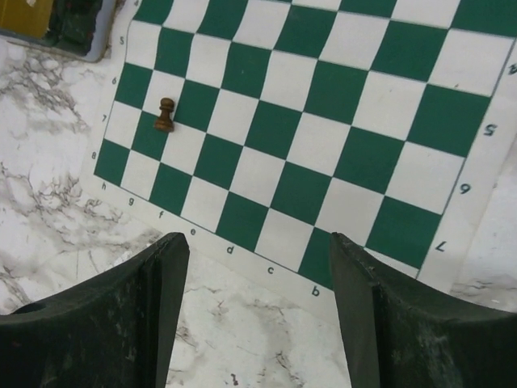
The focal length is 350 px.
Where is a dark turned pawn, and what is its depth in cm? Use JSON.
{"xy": [163, 123], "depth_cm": 29.1}
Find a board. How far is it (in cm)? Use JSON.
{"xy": [351, 100], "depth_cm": 23.9}
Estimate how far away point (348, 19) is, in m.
0.240
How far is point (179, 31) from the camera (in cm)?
29.8
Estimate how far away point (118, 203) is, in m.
0.327
